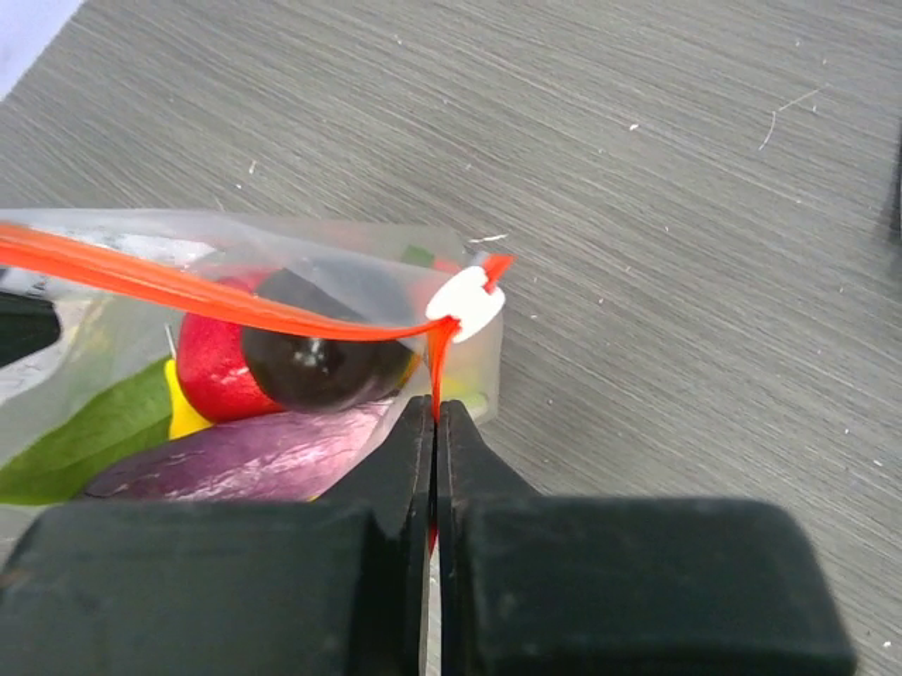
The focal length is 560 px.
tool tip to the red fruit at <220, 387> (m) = 0.12
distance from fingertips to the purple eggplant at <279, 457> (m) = 0.09
